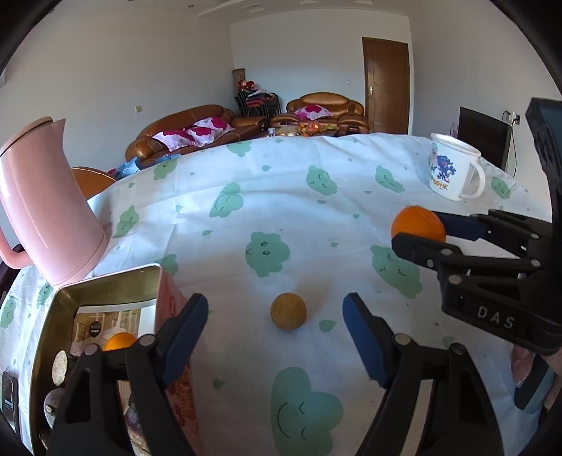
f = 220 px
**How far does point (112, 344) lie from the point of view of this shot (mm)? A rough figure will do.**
106

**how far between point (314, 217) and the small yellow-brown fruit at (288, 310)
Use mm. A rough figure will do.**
138

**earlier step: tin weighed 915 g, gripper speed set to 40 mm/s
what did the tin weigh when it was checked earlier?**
it weighed 915 g.

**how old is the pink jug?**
can't tell from a photo

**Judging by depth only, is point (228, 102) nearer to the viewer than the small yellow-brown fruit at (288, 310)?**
no

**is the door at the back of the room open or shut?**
the door looks shut.

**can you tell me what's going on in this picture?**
a table with a flower-patterned cloth has a small round brown thing in the middle, with a pink jug, a mug and a tin around it, black gripper parts in front and a living room behind.

